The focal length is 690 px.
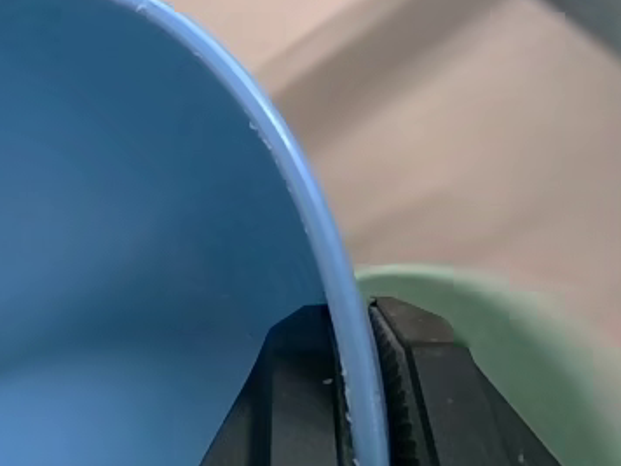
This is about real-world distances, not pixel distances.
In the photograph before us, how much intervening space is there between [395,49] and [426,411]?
31.0cm

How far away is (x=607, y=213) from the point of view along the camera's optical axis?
243 mm

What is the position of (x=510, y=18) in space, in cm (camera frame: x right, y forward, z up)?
(9.1, 32.5, 9.8)

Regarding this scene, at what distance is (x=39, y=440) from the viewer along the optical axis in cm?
13.1

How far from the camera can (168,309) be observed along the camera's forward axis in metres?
0.12

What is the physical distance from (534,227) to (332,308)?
0.20 m

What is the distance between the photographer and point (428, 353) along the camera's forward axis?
0.237 ft

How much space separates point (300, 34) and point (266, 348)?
1.166 ft

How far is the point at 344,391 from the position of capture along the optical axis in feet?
0.23

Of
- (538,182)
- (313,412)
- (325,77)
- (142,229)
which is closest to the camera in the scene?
(313,412)

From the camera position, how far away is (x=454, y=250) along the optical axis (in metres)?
0.27

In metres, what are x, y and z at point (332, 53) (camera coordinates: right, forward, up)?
(0.012, 0.380, 0.097)

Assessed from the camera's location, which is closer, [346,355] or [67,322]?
[346,355]

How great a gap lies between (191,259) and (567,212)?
0.18 m

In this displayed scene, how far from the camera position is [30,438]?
132mm

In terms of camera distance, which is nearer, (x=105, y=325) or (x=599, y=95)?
(x=105, y=325)

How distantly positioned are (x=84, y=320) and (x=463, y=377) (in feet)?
0.27

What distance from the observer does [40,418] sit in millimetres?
132

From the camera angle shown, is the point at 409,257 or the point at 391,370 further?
the point at 409,257

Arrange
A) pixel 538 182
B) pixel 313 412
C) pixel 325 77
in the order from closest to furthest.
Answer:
pixel 313 412
pixel 538 182
pixel 325 77

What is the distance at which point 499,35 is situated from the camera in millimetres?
322

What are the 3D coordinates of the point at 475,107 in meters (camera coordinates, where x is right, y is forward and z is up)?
(0.071, 0.304, 0.054)
